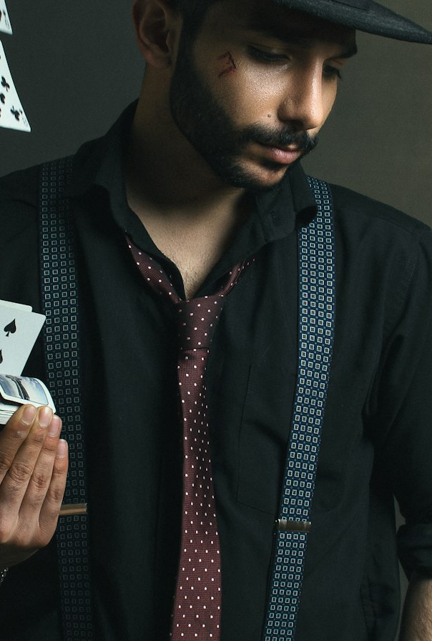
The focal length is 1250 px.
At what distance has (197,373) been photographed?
5.51 ft

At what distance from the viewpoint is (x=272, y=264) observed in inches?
68.6

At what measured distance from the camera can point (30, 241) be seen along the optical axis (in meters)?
1.75

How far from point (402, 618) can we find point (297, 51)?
87 centimetres

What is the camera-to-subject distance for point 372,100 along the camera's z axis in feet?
9.40

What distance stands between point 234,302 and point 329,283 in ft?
0.45

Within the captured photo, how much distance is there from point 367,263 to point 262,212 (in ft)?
0.56

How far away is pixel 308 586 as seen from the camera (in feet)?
5.54

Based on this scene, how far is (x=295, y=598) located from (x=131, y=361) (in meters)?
0.39

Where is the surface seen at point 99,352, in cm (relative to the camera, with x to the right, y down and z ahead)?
(-16, 4, 169)

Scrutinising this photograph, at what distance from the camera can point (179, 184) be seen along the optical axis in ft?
5.89

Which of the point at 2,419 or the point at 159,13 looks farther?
the point at 159,13

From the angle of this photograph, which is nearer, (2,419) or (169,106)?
(2,419)

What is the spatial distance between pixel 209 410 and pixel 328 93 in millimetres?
458

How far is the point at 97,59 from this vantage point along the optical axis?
112 inches

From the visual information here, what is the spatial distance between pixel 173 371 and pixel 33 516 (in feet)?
1.29

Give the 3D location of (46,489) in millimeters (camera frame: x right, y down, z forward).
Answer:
(-185, 186, 1361)

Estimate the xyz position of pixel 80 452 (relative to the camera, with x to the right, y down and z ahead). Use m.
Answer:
(-0.18, 0.17, 1.64)

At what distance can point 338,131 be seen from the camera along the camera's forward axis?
2.86m

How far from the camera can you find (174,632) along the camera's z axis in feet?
5.26

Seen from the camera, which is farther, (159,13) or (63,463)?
(159,13)
